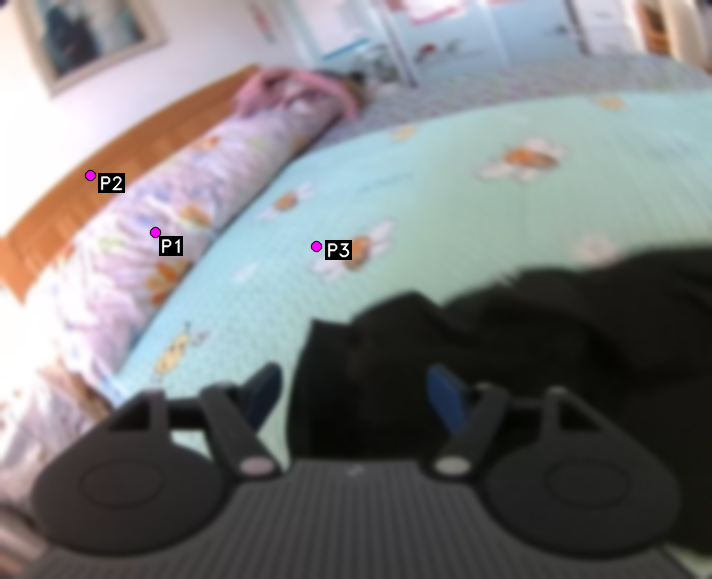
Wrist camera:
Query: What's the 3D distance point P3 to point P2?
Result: ~1.046 meters
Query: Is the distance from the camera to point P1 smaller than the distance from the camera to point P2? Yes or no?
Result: yes
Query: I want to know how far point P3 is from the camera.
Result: ~0.553 meters
